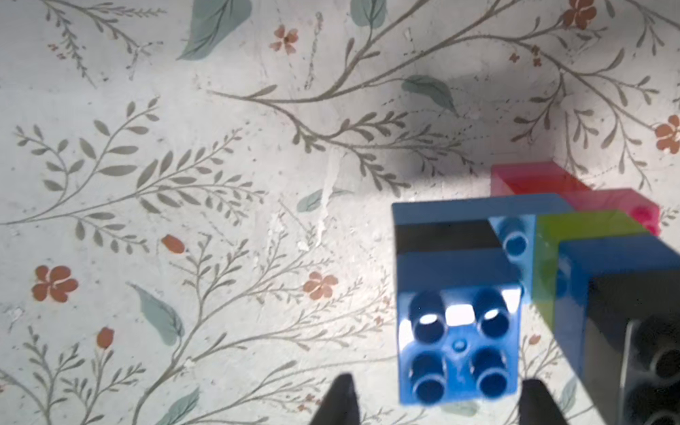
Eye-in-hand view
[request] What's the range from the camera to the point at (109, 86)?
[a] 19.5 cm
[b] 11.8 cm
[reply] a
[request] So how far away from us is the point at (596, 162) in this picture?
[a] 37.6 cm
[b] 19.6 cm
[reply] b
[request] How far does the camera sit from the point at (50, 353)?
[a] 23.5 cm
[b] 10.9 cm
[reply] a
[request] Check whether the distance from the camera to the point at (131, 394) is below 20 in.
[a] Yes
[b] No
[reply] a
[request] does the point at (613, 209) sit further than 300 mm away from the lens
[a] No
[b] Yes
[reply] a
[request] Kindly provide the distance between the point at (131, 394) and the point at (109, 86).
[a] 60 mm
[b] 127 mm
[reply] b
